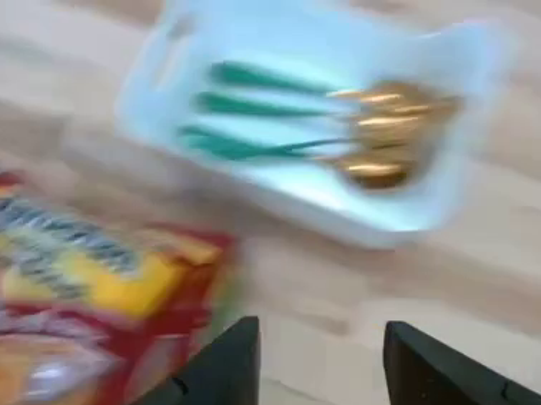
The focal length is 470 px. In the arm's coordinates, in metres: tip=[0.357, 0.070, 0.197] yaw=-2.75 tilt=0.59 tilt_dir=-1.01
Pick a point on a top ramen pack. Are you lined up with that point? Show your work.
Top ramen pack: at (37, 308)
Spot straight below the gripper: (331, 355)
Error right in the image ≈ -0.126 m
Error up in the image ≈ 0.017 m
Image right, in the arm's axes = (cos(yaw), sin(yaw)) = (cos(-2.75), sin(-2.75)) = (-0.924, -0.382)
Image up, in the arm's axes = (-sin(yaw), cos(yaw)) = (0.382, -0.924)
Move = error right · image right + error up · image up = -0.126 · (-0.924, -0.382) + 0.017 · (0.382, -0.924) = (0.123, 0.032) m
Target = tip + move = (0.357, 0.070) + (0.123, 0.032) = (0.480, 0.102) m
Length of the move = √(0.123² + 0.032²) = 0.127 m
Lined up (within 0.02 m)? 0.127 ≥ 0.02, so no
